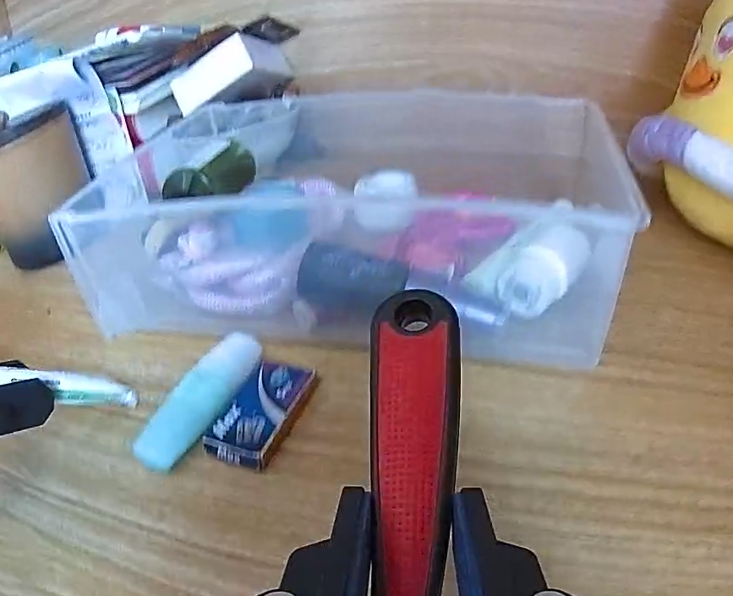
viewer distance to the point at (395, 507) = 0.103 metres
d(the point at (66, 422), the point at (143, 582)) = 0.103 metres
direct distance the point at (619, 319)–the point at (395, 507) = 0.172 metres
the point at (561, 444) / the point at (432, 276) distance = 0.079 metres
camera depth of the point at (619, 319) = 0.227 metres
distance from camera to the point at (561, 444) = 0.175 metres
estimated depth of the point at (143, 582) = 0.146 metres
